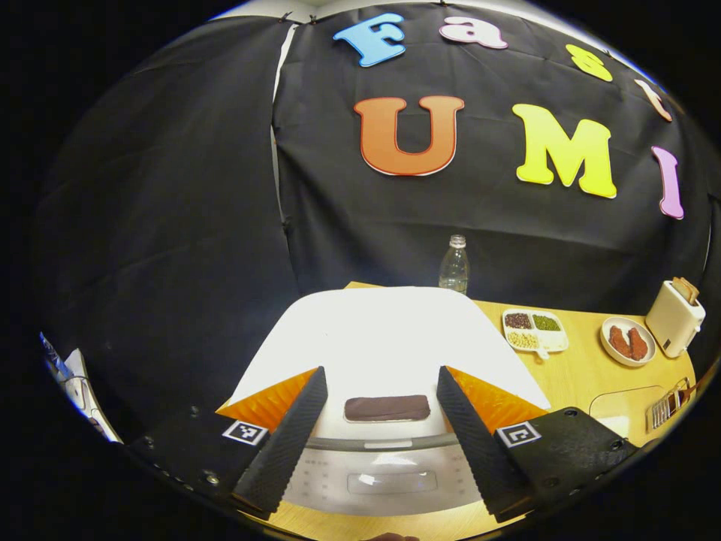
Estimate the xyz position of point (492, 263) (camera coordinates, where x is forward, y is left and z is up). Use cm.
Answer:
(60.8, -37.2, 2.4)

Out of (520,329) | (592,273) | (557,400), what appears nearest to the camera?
(557,400)

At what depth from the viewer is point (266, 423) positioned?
7.9 centimetres

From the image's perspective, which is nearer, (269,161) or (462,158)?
(462,158)

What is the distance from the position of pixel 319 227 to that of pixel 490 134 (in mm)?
603

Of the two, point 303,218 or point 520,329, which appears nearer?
point 520,329

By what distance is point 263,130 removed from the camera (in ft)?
1.98

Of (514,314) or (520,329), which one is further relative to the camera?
(514,314)

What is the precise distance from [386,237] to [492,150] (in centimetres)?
41.6

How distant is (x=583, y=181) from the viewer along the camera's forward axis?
393 mm

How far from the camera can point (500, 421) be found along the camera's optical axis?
2.79 inches

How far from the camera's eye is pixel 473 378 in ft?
0.39

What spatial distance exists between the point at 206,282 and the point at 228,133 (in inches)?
20.06

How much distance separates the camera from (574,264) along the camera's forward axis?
19.22 inches

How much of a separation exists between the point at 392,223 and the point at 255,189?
0.45 m

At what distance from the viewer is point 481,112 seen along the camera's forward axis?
0.45 m

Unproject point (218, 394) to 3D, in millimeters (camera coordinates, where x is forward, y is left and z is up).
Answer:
(669, 555, -515)

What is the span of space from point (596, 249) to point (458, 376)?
2.313 feet

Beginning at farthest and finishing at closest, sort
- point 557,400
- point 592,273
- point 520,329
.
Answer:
point 592,273, point 520,329, point 557,400

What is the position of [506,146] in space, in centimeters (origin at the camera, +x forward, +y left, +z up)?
(46.7, -37.1, 38.2)

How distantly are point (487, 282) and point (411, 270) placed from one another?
0.24 metres

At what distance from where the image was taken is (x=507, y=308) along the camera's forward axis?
0.52 metres

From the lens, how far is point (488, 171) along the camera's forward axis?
51.8 cm
